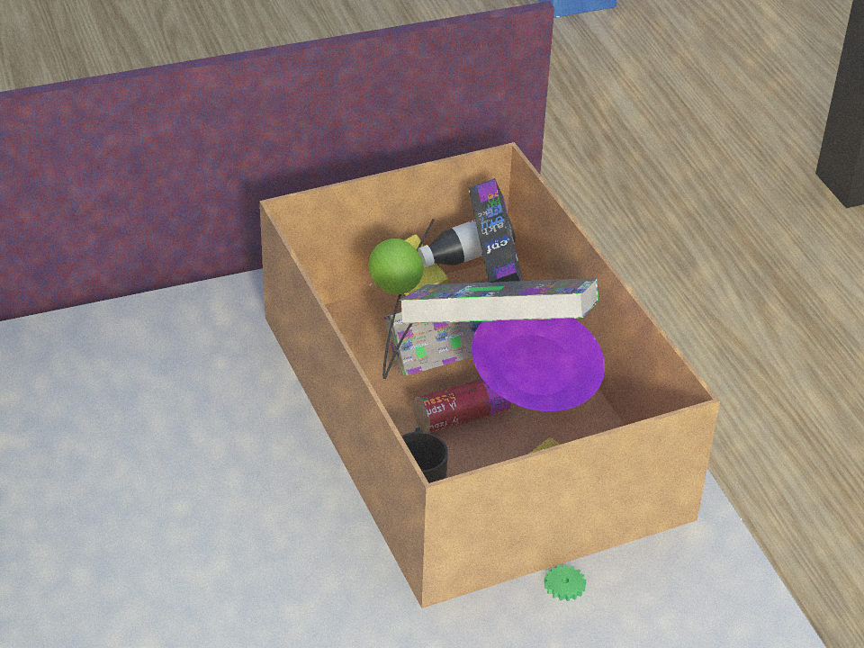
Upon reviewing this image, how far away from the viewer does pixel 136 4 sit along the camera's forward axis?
14.494 feet

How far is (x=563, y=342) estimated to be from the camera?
233.3cm

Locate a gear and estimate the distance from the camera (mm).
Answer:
[562, 588], 2178 mm

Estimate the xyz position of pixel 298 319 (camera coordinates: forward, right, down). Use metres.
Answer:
(2.383, -0.186, -0.007)

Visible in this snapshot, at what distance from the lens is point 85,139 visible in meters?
2.432

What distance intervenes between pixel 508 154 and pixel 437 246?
0.194 meters

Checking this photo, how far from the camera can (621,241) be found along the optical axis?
3.730 m

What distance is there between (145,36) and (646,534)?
2491 mm

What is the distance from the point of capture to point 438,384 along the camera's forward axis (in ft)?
8.088

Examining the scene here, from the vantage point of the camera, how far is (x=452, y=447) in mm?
2370

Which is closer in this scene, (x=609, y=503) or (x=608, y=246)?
(x=609, y=503)

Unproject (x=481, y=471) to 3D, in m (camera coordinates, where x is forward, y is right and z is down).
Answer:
(2.037, 0.058, 0.175)

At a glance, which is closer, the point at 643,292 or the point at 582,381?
the point at 582,381

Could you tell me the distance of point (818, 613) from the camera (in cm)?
296.3

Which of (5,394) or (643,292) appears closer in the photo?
(5,394)

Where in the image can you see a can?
[457, 406]

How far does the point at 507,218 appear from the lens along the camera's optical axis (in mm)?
2459

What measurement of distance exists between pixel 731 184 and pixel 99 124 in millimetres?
1872

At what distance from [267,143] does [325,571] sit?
69.1 cm
